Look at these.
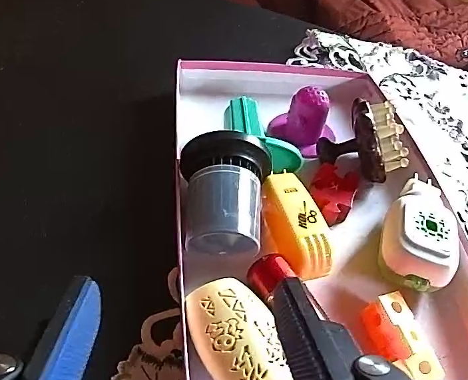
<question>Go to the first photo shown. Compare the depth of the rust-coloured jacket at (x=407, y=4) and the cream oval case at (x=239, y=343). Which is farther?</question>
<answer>The rust-coloured jacket, by depth.</answer>
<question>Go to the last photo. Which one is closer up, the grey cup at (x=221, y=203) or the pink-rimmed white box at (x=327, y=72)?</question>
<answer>The closer one is the grey cup.</answer>
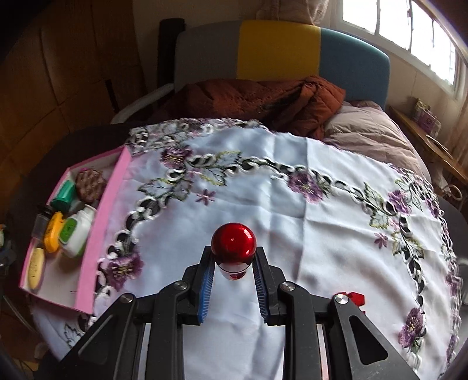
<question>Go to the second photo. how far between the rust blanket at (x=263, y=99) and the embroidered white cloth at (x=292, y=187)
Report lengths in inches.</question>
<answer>Straight line: 16.2 inches.</answer>
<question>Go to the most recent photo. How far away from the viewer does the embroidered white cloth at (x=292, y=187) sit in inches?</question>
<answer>10.0 inches from the camera.</answer>
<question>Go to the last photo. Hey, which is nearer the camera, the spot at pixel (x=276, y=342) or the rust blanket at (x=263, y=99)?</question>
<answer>The spot at pixel (x=276, y=342) is the nearer one.</answer>
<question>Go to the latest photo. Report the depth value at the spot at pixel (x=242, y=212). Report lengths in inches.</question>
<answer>Depth: 8.8 inches.</answer>
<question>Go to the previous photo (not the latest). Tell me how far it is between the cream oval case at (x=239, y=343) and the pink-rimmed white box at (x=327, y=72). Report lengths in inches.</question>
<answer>About 10.9 inches apart.</answer>
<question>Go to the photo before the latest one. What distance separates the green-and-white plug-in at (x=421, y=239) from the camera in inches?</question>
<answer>Maybe 8.7 inches.</answer>
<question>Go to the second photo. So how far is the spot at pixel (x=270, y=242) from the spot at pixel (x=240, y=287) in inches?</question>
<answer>Estimated: 2.5 inches.</answer>
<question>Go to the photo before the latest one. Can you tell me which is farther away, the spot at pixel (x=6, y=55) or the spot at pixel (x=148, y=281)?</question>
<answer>The spot at pixel (x=6, y=55), by depth.</answer>
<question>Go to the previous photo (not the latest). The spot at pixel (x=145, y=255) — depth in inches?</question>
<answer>It's 9.6 inches away.</answer>
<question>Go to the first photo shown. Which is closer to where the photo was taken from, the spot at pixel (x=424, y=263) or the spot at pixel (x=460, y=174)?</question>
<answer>It looks like the spot at pixel (x=424, y=263) is nearer.</answer>
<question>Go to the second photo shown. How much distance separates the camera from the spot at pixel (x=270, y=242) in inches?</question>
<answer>About 7.8 inches from the camera.</answer>
